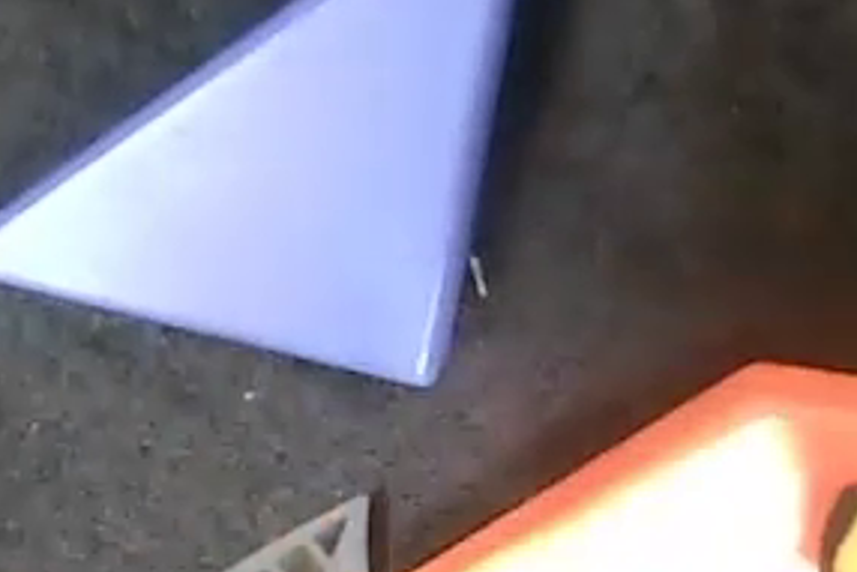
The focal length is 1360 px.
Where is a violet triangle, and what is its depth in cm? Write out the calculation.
Position in the image: (295, 160)
Endpoints: (241, 41), (454, 337)
Span in the image = √((454 - 241)² + (337 - 41)²) = 365 px
True span ≈ 3.4 cm
Distance = focal length · true span / span in the image = 1360 · 3.4 / 365 = 12.7 cm
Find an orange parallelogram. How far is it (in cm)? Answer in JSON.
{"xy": [729, 546], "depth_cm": 12.9}
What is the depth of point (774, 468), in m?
0.124
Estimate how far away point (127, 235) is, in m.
0.132
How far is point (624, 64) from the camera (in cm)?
11.9
